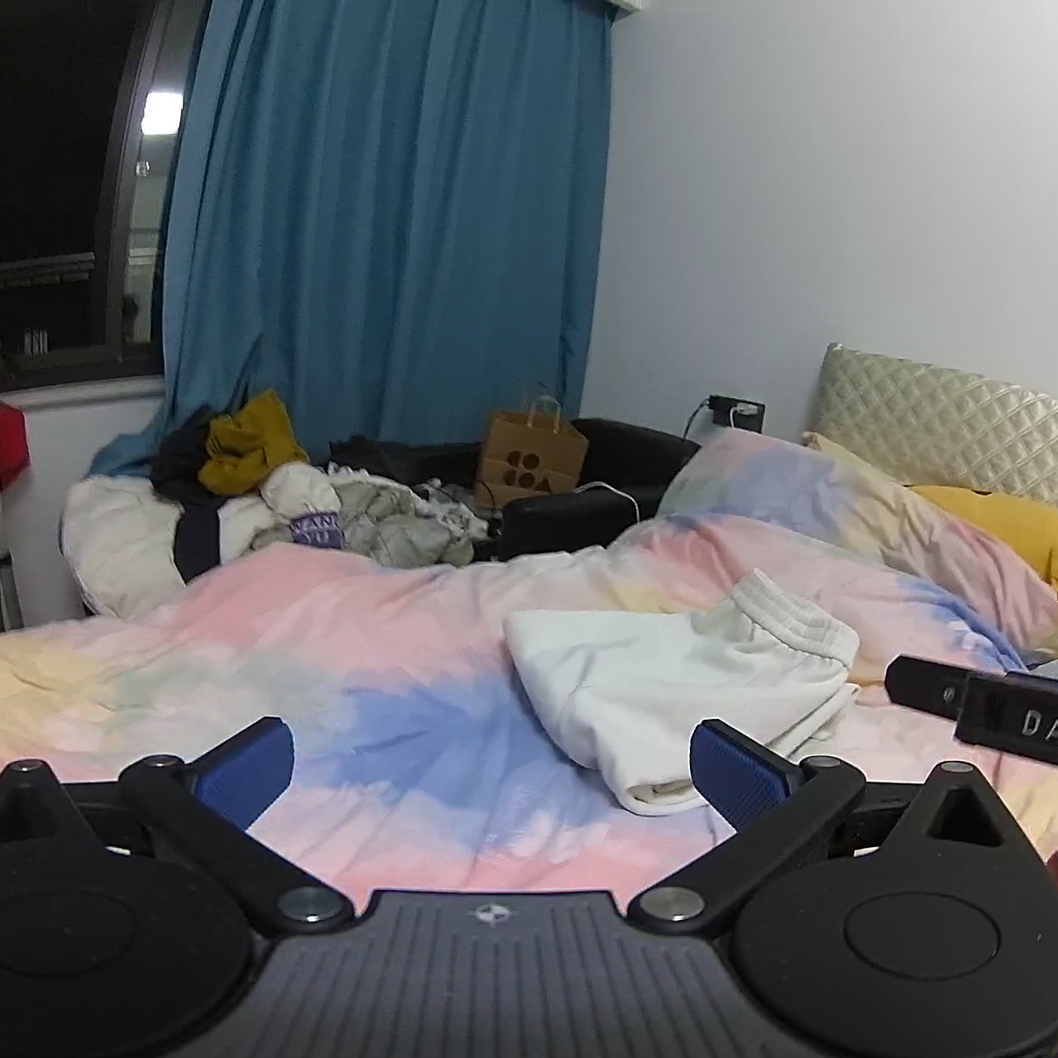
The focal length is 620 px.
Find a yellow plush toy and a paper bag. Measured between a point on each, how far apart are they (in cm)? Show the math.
Yellow plush toy: at (1026, 524), depth ≈ 88.4 cm
Paper bag: at (535, 453), depth ≈ 193.0 cm
Offset in the image plane ≈ 96.2 cm
Depth offset = 193.0 - 88.4 = 104.6 cm
Straight-line distance = √(offset in the image plane² + depth offset²) = √(96.2² + 104.6²) = 142.1 cm
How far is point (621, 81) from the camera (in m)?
1.88
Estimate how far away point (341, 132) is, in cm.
159.3
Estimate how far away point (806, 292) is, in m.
1.49
